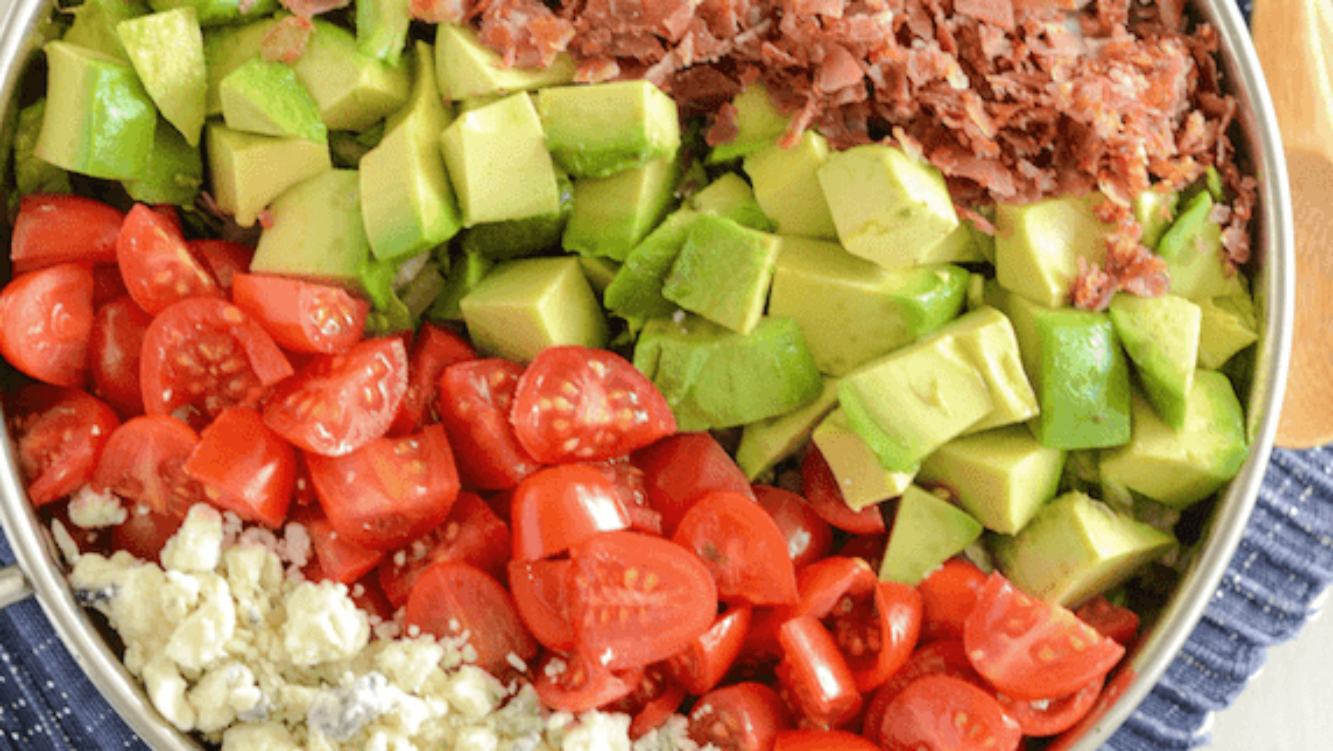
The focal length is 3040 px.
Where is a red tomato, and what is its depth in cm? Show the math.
Pixel: (586, 406)
Edge pixels: (513, 399), (674, 416)
Size in pixels = √((674 - 513)² + (416 - 399)²) = 162 px
True size ≈ 2.7 cm
Distance from the camera = focal length × true size / size in pixels = 3040 × 2.7 / 162 = 50.7 cm
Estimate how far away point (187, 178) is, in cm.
54.0
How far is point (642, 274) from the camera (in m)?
0.53
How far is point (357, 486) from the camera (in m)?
0.51
